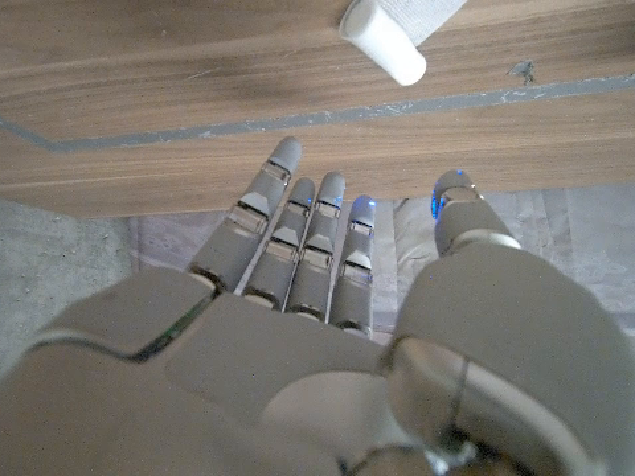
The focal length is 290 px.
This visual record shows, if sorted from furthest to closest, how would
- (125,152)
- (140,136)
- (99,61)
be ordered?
(125,152), (140,136), (99,61)

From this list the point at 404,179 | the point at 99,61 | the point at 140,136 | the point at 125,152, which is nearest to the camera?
the point at 99,61

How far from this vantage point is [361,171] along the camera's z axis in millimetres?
375

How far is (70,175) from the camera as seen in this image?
36.2 cm

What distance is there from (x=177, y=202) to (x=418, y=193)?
15.12 inches

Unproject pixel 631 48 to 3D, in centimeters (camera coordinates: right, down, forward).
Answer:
(20.4, -11.3, 19.0)

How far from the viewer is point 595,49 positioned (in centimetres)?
19.0

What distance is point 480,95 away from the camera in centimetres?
23.3

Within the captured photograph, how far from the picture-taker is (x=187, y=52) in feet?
0.615

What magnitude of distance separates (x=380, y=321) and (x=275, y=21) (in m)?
0.395

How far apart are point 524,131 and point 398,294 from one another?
0.263 m

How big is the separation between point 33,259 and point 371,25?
0.597 metres

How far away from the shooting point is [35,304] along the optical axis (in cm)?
47.8

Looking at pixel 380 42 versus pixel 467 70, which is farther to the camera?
pixel 467 70

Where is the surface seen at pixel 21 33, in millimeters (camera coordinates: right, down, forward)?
(-165, -105, 173)

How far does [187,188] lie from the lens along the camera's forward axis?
1.363 ft

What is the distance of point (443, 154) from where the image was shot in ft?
1.090

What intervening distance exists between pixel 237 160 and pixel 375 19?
0.222 m

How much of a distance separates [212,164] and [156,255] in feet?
0.936

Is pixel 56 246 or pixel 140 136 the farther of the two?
pixel 56 246

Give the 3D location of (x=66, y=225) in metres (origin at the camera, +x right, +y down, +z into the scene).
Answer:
(-0.447, -0.020, 0.537)

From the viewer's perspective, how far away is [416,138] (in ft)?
0.969
